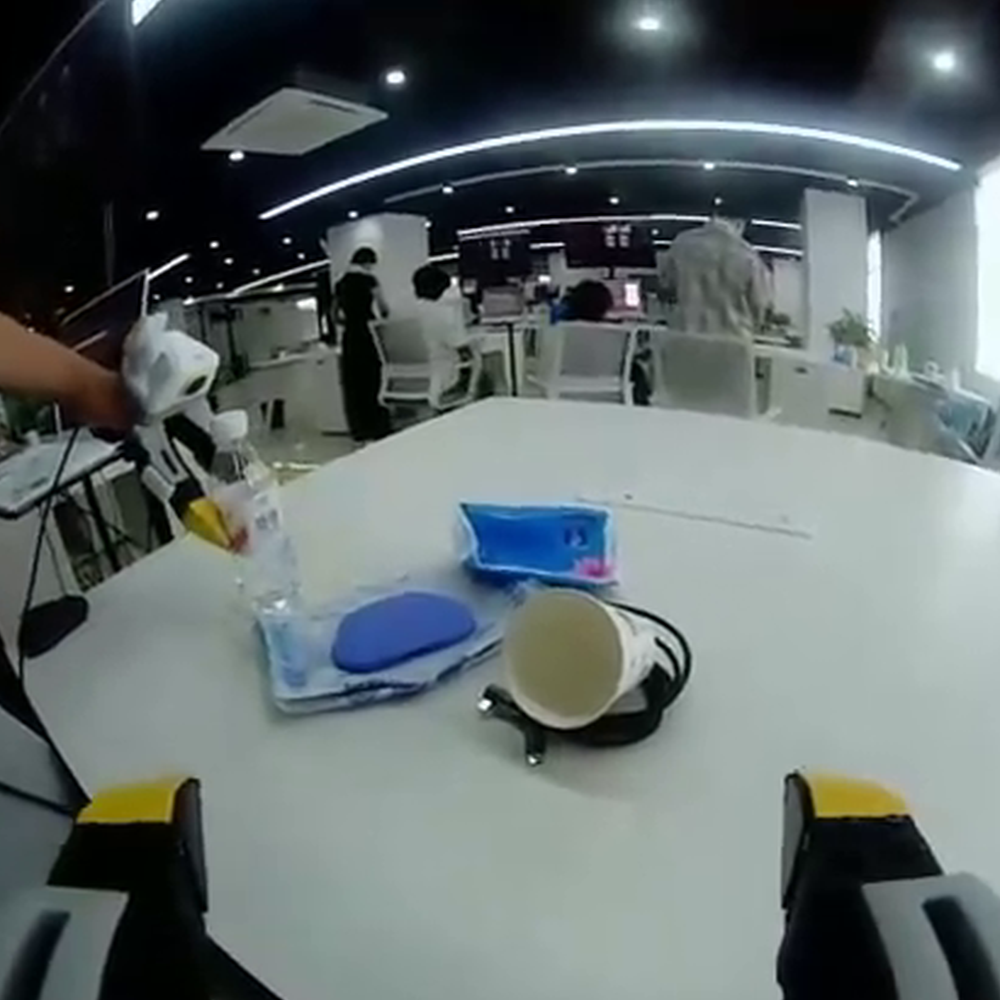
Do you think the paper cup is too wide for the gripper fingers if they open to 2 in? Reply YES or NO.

YES

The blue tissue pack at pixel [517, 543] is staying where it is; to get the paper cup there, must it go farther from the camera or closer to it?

farther

